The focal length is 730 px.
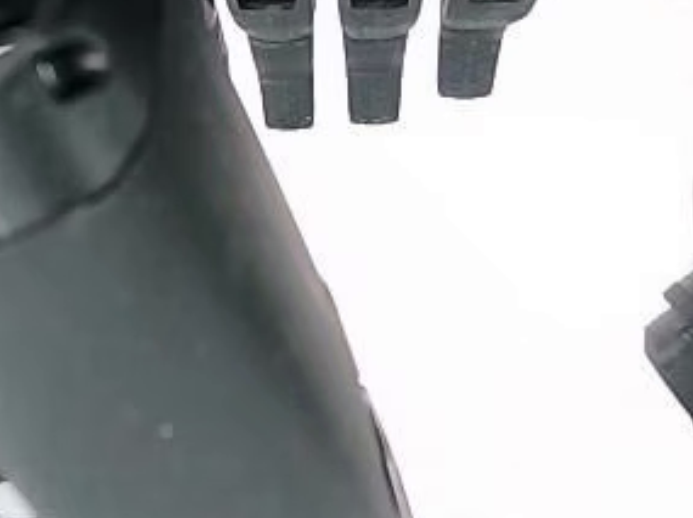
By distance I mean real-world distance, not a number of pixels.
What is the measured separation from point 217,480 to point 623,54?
44.4 cm

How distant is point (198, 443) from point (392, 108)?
0.114 m

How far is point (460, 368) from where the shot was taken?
0.519m

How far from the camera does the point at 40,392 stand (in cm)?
6.2

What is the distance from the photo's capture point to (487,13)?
0.420 ft

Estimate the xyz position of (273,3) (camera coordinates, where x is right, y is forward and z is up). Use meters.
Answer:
(-0.013, 0.125, 0.045)

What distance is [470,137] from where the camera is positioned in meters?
0.493

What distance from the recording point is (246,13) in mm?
123

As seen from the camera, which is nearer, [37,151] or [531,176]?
[37,151]

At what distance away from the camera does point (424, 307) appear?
0.522 metres

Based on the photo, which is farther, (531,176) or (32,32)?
(531,176)

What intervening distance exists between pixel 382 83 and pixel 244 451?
10.7 cm

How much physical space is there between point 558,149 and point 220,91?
43.6cm

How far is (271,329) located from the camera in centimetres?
7.2

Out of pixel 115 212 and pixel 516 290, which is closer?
pixel 115 212

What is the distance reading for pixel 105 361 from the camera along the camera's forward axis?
62 mm

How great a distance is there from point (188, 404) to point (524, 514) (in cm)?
49.7

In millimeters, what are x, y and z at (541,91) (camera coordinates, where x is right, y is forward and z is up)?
(123, 472, 108)

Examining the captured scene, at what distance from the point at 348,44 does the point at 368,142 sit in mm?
373

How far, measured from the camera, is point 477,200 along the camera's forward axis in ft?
1.629

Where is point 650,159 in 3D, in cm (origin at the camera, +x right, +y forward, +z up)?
(18.1, 45.4, 6.1)
